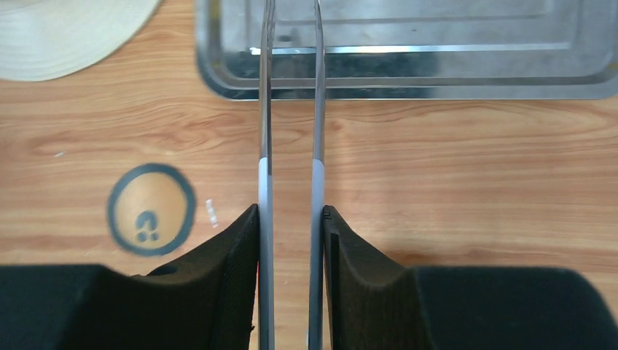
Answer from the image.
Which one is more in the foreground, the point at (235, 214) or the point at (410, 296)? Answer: the point at (410, 296)
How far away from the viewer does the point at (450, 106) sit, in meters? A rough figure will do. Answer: about 0.26 m
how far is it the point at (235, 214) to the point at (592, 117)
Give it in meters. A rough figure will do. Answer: about 0.31 m
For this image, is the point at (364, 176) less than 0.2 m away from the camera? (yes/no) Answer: no
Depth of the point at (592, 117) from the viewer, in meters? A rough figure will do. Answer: about 0.25 m
